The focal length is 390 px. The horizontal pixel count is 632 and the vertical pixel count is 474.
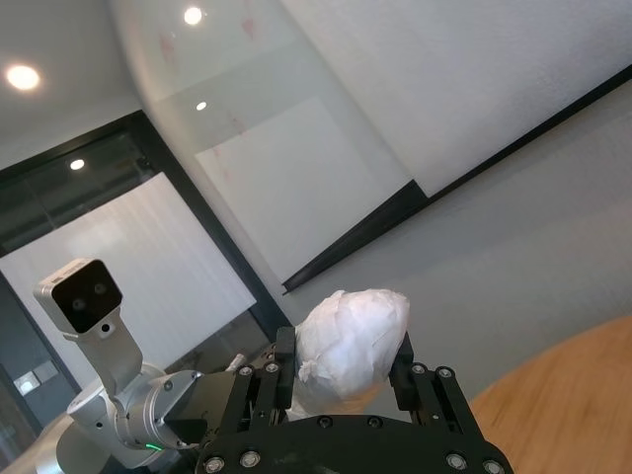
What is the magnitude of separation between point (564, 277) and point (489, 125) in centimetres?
26.0

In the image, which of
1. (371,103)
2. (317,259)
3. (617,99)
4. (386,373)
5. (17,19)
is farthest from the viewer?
(17,19)

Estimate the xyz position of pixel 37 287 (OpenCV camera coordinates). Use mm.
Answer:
(-192, 33, 265)

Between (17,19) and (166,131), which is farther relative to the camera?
(166,131)

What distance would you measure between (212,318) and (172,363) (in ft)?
1.106

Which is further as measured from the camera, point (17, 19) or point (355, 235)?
point (17, 19)

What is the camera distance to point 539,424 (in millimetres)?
402

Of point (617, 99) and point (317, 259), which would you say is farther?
point (317, 259)

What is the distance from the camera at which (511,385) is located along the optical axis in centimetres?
49.6

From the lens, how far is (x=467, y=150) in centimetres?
56.2

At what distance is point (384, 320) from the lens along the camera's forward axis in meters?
0.149

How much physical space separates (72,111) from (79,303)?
97.18 inches

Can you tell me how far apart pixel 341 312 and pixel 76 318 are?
215 millimetres

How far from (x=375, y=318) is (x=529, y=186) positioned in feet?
1.595

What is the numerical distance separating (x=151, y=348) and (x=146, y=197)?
894 millimetres

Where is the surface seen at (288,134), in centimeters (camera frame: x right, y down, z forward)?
(-7.2, -27.8, 103.5)

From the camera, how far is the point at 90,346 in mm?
287

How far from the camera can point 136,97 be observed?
2378 mm

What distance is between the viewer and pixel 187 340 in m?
2.276

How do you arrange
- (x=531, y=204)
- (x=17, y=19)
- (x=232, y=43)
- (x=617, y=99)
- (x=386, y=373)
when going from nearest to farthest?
(x=386, y=373) < (x=617, y=99) < (x=531, y=204) < (x=232, y=43) < (x=17, y=19)

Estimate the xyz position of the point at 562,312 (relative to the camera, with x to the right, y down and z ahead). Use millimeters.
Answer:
(393, 117, 616)

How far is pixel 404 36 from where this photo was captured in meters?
0.537

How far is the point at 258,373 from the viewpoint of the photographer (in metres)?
0.141
